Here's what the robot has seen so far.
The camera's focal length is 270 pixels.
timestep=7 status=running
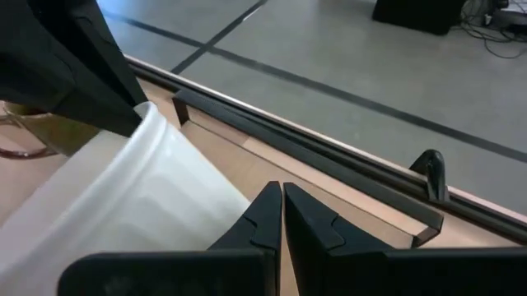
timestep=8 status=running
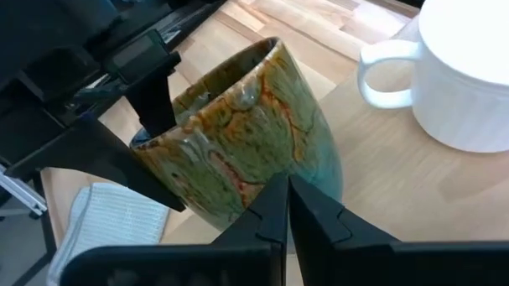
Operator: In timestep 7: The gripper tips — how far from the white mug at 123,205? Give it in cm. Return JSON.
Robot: {"estimate_cm": 6.1}
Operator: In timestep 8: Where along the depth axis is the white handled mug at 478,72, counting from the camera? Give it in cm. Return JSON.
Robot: {"estimate_cm": 12.6}
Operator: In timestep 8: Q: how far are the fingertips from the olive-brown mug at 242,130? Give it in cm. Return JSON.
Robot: {"estimate_cm": 3.1}
